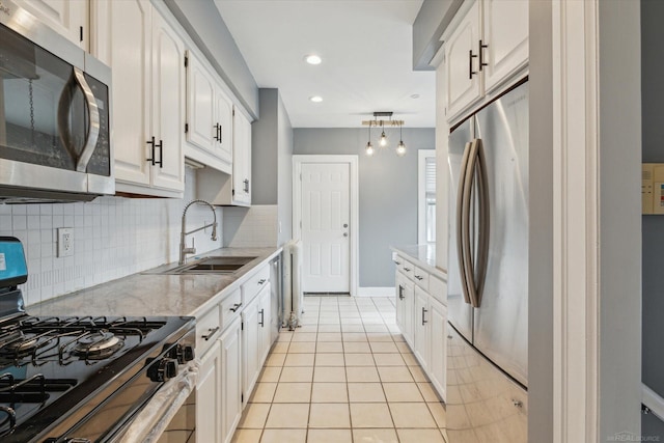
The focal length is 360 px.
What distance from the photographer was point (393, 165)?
5.57 m

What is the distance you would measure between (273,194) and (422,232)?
2689 mm

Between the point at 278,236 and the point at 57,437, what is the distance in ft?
10.8

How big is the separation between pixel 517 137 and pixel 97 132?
131cm

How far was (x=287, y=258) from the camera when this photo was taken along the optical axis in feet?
12.8

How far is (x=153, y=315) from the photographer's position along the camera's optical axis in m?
1.22

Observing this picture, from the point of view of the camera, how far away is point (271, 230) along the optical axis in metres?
3.83

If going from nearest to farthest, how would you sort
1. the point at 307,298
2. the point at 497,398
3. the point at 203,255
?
the point at 497,398
the point at 203,255
the point at 307,298

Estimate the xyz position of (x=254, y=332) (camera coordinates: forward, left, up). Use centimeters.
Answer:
(239, 51, -74)

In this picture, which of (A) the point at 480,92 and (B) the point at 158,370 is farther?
(A) the point at 480,92

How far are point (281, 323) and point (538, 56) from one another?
3419mm

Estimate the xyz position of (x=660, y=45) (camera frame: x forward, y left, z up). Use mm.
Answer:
(979, -892, 479)

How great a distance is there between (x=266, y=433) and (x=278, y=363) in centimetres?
95

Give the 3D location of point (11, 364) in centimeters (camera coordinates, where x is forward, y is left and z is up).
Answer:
(81, 72, -32)

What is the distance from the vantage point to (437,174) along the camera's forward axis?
8.13 feet

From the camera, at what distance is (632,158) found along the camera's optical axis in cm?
80

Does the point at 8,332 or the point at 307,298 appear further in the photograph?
the point at 307,298

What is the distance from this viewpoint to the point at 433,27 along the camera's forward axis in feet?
7.14

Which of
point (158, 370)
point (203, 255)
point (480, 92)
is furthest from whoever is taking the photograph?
point (203, 255)

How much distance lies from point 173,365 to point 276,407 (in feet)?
4.97

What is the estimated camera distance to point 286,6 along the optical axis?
2.45m

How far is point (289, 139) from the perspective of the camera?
16.9ft

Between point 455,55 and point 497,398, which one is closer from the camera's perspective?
point 497,398
